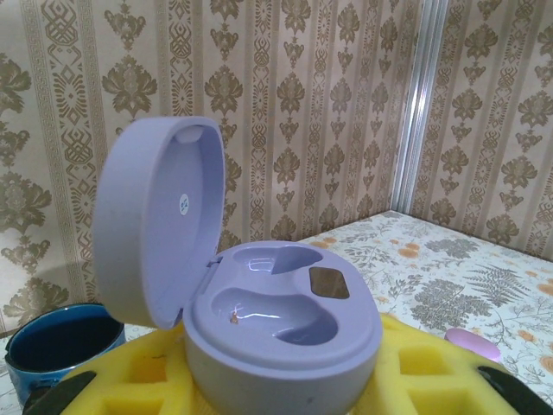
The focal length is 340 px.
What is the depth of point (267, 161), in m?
0.621
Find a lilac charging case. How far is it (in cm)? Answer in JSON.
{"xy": [279, 316], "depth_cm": 7.1}
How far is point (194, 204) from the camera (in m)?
0.092
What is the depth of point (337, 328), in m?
0.061
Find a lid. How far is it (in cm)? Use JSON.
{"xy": [181, 146], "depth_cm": 7.8}
